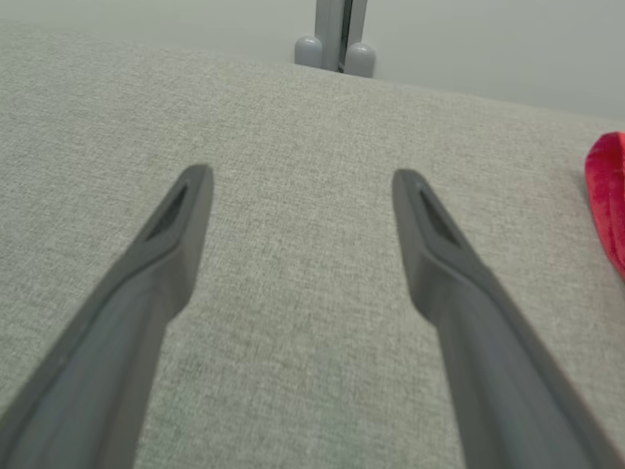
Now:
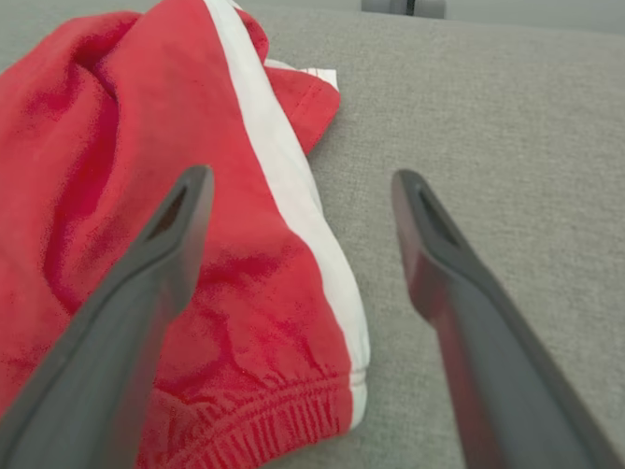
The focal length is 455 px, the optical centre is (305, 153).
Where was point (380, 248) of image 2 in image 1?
[222, 325]
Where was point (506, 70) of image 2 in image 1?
[397, 134]
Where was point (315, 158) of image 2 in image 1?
hidden
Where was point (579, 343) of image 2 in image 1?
[409, 443]
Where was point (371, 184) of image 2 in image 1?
[230, 250]
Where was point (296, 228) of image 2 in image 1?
hidden
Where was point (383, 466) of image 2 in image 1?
out of view
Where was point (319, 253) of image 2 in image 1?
hidden
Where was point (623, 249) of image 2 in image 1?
hidden
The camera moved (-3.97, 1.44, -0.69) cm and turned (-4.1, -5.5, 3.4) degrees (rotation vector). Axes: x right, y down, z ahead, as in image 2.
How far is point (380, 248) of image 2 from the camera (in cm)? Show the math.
Same point in image 1: (222, 325)
Lens distortion: small
With the camera's turn undone = (222, 325) rotated by (4.1, 5.5, -3.4) degrees = (277, 290)
Shift in x = 277 - 380 = -103 px
Pixels from centre = 277 - 305 = -28 px
Depth = (focal length * move right - pixels from centre * move ahead) / shift = (455 * (-3.97) - (-28) * (-0.69)) / (-103) = (-1806.35 - 19.32) / (-103) = -1825.67 / (-103) = 17.7 cm
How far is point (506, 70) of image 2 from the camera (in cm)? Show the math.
Same point in image 1: (397, 134)
Lens distortion: small
With the camera's turn undone = (397, 134) rotated by (4.1, 5.5, -3.4) degrees = (442, 93)
Shift in x = 442 - 506 = -64 px
Pixels from centre = 442 - 305 = 137 px
Depth = (focal length * move right - pixels from centre * move ahead) / shift = (455 * (-3.97) - 137 * (-0.69)) / (-64) = (-1806.35 - (-94.53)) / (-64) = -1711.82 / (-64) = 26.7 cm
